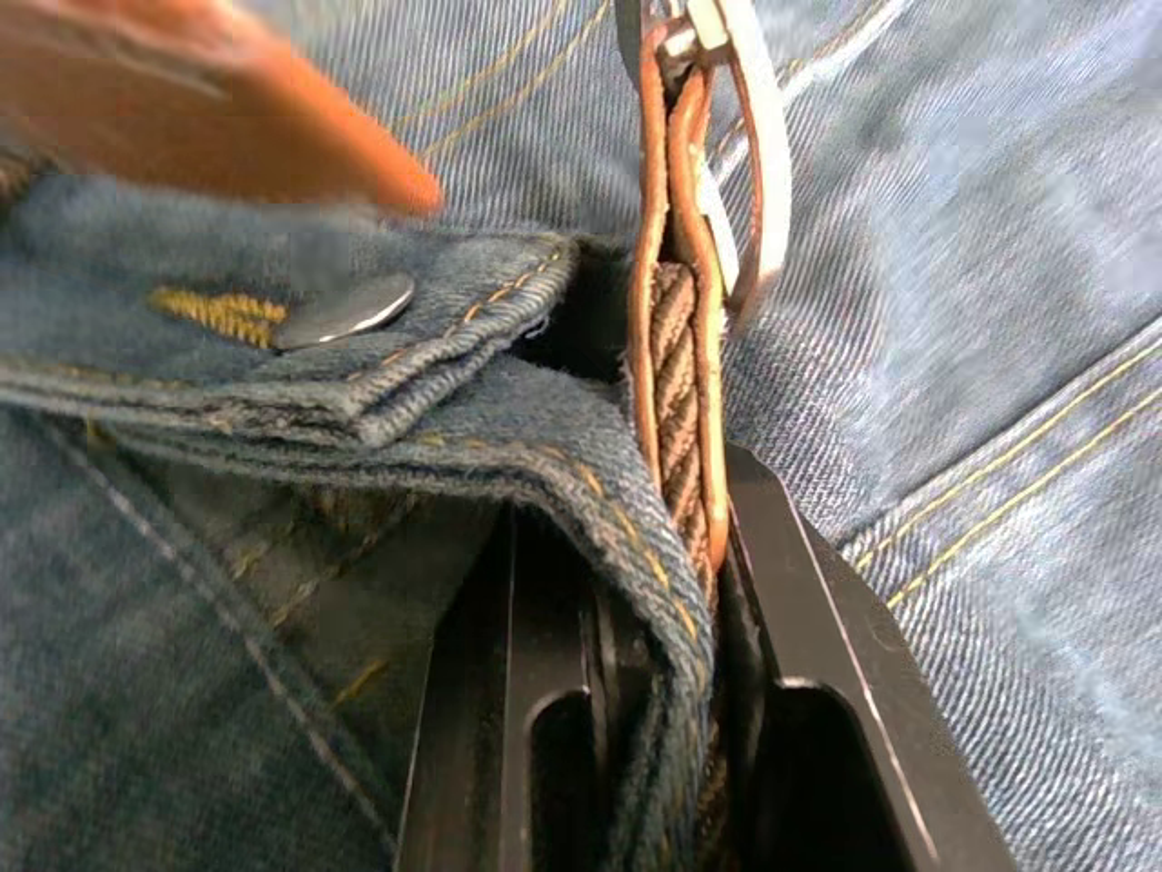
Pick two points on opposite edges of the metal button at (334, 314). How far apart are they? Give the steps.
Real size ≈ 1.8 cm
Edge pixels: (270, 336), (415, 288)
Size in pixels = √((415 − 270)² + (336 − 288)²) = 153 px
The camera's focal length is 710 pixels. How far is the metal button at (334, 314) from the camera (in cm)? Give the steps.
Depth = focal length × real size / size in pixels = 710 × 1.8 / 153 = 8.4 cm
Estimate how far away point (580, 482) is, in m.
0.060
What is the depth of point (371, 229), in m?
0.094
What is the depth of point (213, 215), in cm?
9.8
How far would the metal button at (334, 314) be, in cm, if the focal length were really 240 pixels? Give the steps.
Depth = focal length × real size / size in pixels = 240 × 1.8 / 153 = 2.8 cm
